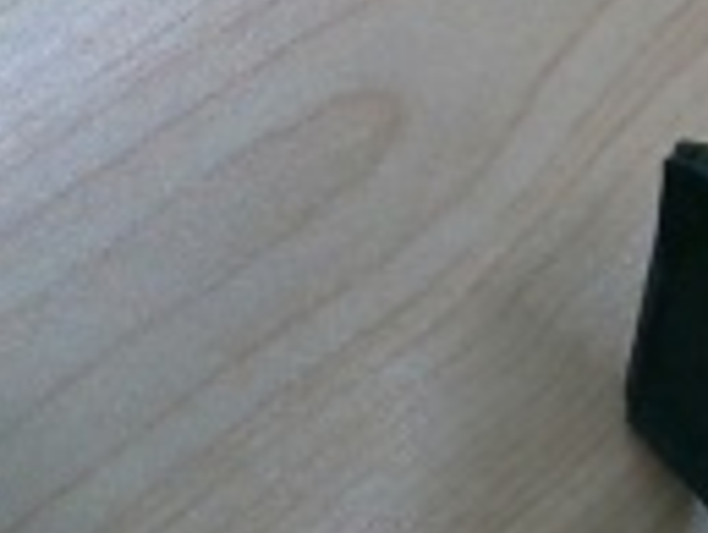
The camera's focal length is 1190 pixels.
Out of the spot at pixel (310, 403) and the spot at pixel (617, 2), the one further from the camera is the spot at pixel (617, 2).
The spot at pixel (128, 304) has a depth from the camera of 0.102 m.
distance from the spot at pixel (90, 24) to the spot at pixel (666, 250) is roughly 0.056 m
